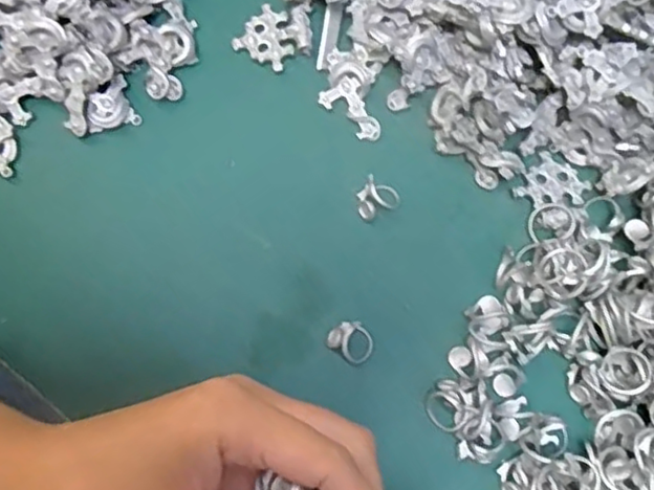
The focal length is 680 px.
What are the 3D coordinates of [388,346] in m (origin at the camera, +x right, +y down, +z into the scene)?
(0.032, 0.053, 0.353)

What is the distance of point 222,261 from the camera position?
36.4 centimetres

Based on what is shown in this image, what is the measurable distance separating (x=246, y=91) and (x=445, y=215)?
0.132 metres

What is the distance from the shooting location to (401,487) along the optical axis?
13.25 inches

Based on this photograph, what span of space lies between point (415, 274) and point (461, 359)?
5.0 cm

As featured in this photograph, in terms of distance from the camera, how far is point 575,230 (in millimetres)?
352

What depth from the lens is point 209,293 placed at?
1.179 feet

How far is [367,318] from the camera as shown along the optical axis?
14.09 inches

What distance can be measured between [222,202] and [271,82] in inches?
2.97

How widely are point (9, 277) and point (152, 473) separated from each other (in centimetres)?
20.6

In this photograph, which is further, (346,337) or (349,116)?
(349,116)

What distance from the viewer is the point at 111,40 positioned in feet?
1.211

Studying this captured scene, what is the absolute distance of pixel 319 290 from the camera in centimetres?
36.1

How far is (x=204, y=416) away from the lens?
0.202 metres

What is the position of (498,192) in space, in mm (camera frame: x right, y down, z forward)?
(94, -29, 371)

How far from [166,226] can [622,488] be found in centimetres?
26.0

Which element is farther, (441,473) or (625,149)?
(625,149)

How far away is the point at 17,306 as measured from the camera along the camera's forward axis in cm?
35.7

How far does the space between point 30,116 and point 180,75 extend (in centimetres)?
8.6

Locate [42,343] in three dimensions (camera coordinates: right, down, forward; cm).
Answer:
(-14.7, 5.1, 35.1)

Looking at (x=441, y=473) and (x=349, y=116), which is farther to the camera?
(x=349, y=116)
